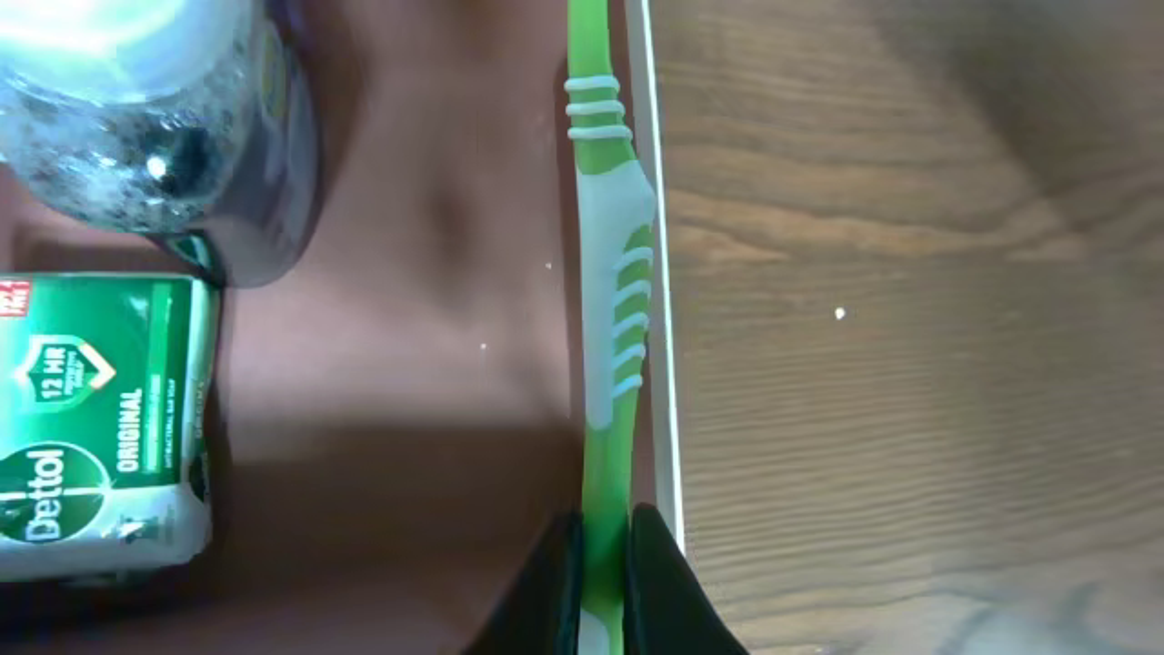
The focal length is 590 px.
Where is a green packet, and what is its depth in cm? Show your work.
Location: (106, 335)
Opposite edges: (110, 275), (110, 572)
Size in pixels = 572 - 275 = 297 px
Physical size ≈ 8.5 cm
Distance from the camera = focal length × physical size / size in pixels = 590 × 8.5 / 297 = 16.9 cm
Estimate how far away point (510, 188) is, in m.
0.236
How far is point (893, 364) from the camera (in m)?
0.290
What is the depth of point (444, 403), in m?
0.223
